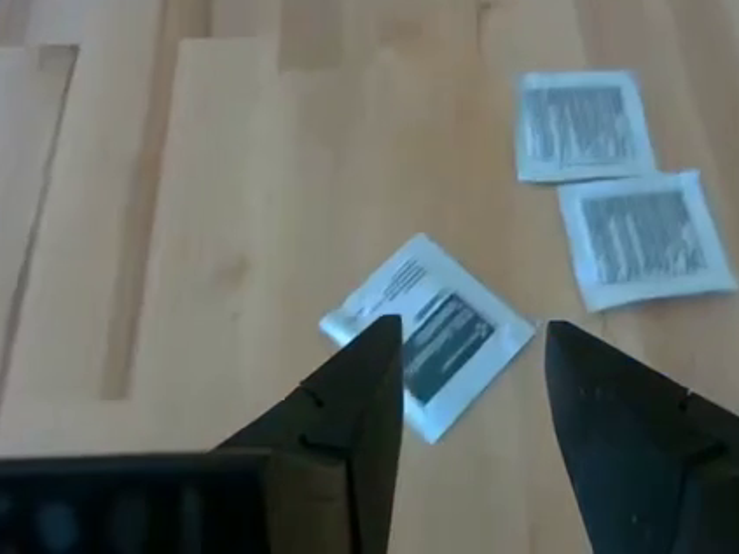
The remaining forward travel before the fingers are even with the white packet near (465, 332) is 8.0 cm.
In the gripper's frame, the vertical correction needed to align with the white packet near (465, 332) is 4.2 cm down.
